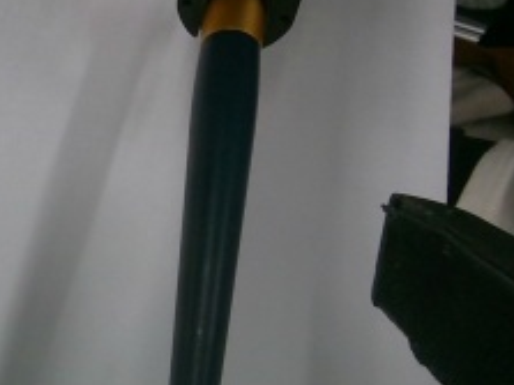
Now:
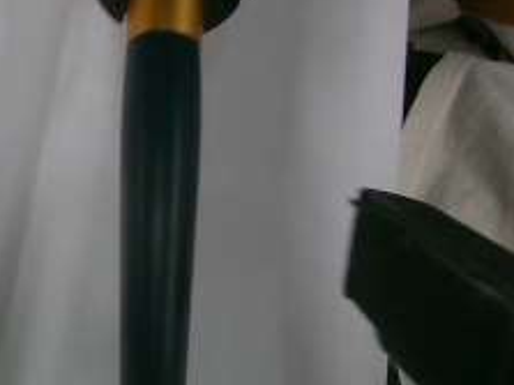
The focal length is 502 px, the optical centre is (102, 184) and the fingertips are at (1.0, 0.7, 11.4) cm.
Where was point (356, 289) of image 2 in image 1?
[385, 296]
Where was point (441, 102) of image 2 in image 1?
[496, 185]
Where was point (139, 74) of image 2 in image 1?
[209, 66]
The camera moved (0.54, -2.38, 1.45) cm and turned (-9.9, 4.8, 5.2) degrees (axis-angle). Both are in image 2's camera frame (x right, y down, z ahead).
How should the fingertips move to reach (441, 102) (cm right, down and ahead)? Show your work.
Same point in image 1: (496, 185)
Lens distortion: small
Without the rotation = (496, 185) rotated by (9.9, -4.8, -5.2) degrees = (434, 67)
Parallax in y = 67 - 102 = -35 px
Pixels from centre = 67 - 184 = -117 px
Depth = (focal length · move down - pixels from centre · move ahead) / parallax = (502 · (-2.38) - (-117) · 1.45) / (-35) = (-1194.76 - (-169.65)) / (-35) = -1025.11 / (-35) = 29.3 cm
Right of the camera ≈ 20.0 cm
Down from the camera ≈ -4.8 cm
From the fingertips = (right, down, depth) - fingertips = (20.0, -4.8, 29.3) - (1.0, 0.7, 11.4) = (19.0, -5.5, 17.9) cm
Is that point where the fingertips would close? no
